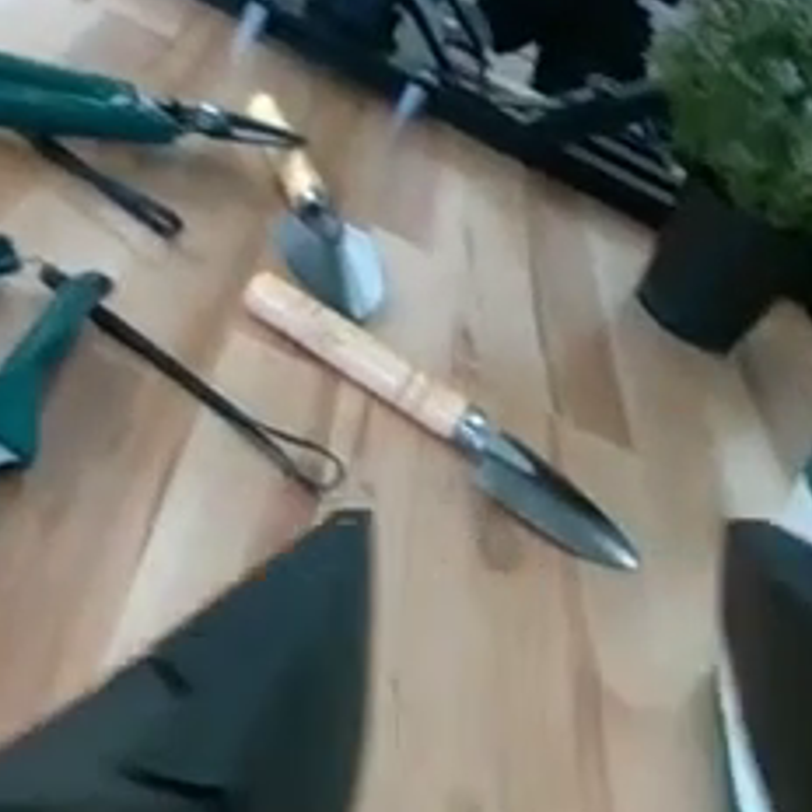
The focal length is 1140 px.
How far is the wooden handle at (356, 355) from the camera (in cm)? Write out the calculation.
Physical size ≈ 9.5 cm
Edge pixels: (249, 285), (459, 423)
Size in the image = √((459 - 249)² + (423 - 285)²) = 251 px
Distance = focal length · physical size / size in the image = 1140 · 9.5 / 251 = 43.1 cm
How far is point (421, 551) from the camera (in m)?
0.366
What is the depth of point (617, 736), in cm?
34.0
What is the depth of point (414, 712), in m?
0.309
